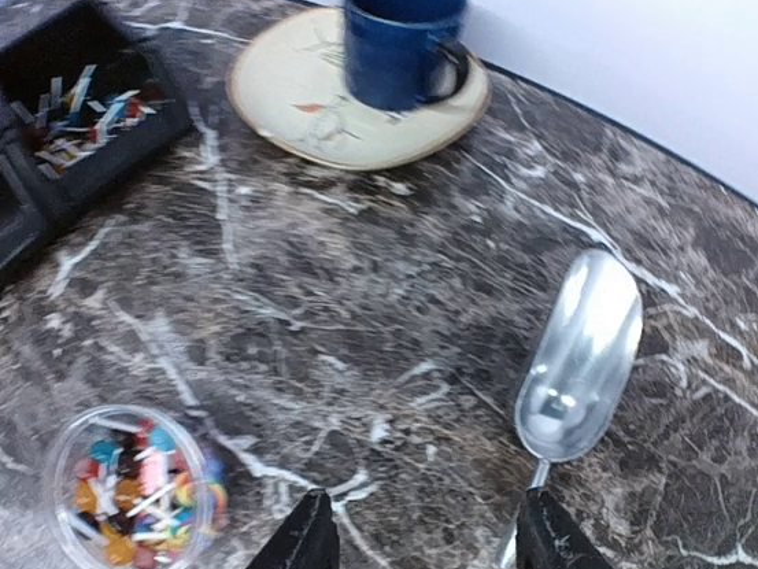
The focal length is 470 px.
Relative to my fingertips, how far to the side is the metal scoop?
It comes to 0.076 m to the right.

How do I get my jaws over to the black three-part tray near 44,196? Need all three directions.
Roughly 0.243 m to the left, 0.032 m up and 0.163 m forward.

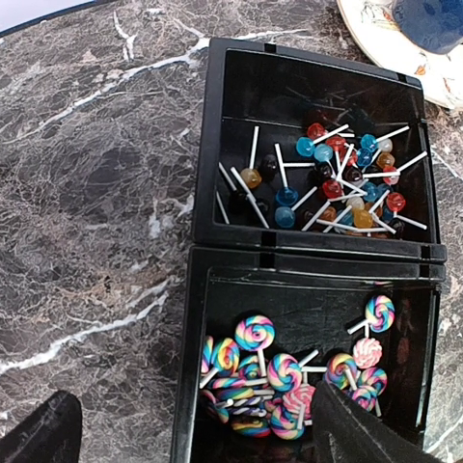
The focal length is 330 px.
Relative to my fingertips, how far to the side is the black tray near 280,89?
It comes to 0.056 m to the right.

